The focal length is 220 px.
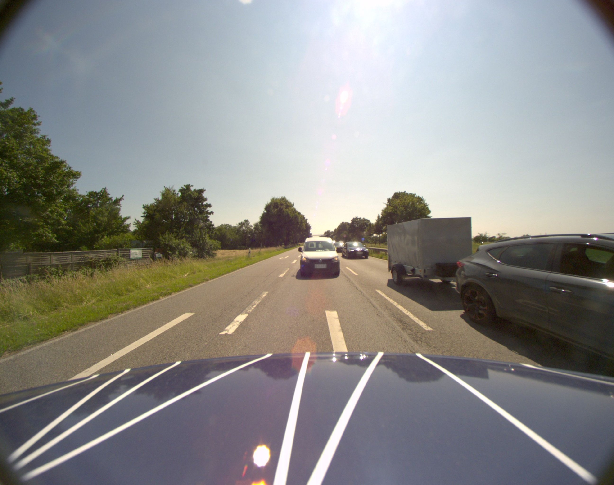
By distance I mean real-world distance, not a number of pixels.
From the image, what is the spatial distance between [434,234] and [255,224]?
250ft

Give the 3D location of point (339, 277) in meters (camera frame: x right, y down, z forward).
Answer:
(1.43, 1.50, 9.87)

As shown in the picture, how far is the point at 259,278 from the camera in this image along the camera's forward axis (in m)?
10.3

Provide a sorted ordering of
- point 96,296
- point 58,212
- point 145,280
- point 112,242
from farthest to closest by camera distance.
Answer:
point 112,242 > point 58,212 > point 145,280 > point 96,296

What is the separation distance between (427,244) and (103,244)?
30.6 metres

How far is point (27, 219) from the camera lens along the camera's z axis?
331 inches

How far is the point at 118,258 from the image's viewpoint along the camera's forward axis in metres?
15.8

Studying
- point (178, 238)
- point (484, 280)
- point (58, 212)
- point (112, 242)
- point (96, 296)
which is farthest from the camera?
point (178, 238)

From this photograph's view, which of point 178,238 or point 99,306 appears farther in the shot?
point 178,238

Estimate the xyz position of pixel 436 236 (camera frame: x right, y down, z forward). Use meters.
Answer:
(3.78, -0.23, 6.37)

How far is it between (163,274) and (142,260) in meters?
11.0

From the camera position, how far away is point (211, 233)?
1252 inches

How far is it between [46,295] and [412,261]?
10.2 m

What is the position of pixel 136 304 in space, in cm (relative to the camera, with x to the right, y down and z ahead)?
(-479, 166, 600)

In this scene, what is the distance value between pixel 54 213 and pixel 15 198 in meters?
1.22

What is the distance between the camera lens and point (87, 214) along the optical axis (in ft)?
100

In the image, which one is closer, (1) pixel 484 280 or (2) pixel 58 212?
(1) pixel 484 280

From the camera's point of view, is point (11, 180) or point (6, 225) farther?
point (6, 225)

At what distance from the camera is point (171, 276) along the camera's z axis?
10569 mm

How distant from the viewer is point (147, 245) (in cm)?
2577

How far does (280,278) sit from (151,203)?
27687 millimetres

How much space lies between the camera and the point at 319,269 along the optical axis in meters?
9.39

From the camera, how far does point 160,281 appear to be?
381 inches
